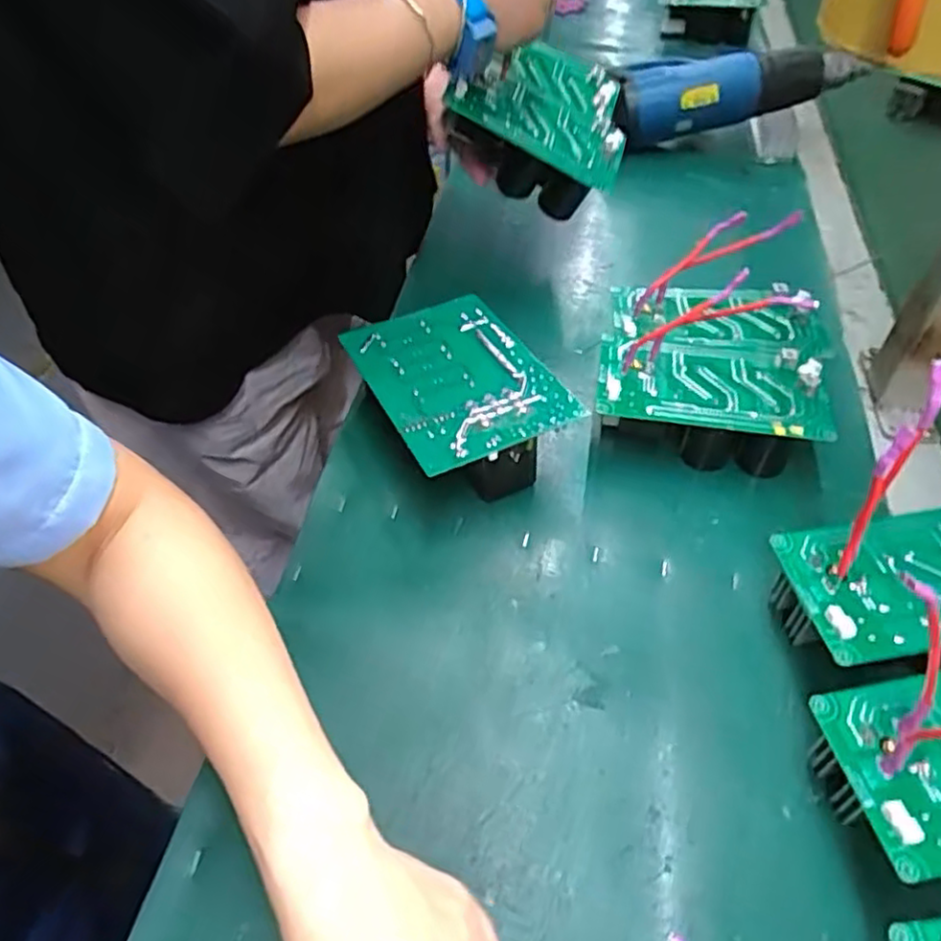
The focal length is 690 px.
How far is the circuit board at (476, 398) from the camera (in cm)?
49.8
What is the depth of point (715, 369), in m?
0.487
